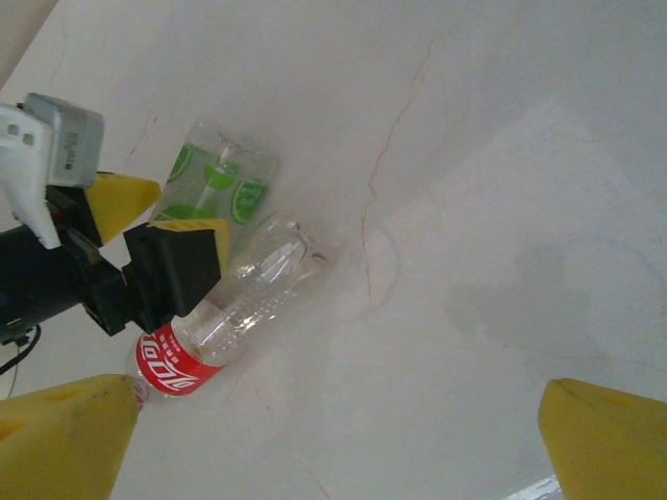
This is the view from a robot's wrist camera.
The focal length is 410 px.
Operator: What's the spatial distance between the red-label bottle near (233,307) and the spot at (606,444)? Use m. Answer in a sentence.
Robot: From the red-label bottle near (233,307) to the spot at (606,444) it is 0.24 metres.
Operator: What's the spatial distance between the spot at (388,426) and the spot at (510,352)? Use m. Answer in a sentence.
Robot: From the spot at (388,426) to the spot at (510,352) it is 0.10 metres.
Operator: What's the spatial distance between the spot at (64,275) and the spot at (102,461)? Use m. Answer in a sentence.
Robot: From the spot at (64,275) to the spot at (102,461) it is 0.18 metres.
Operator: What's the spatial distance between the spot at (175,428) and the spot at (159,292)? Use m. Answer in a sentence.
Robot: From the spot at (175,428) to the spot at (159,292) it is 0.19 metres.
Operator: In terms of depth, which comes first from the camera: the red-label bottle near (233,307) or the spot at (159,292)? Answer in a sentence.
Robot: Checking the red-label bottle near (233,307) against the spot at (159,292), the one with less depth is the spot at (159,292).
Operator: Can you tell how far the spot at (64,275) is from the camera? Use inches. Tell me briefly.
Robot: The spot at (64,275) is at a depth of 9 inches.
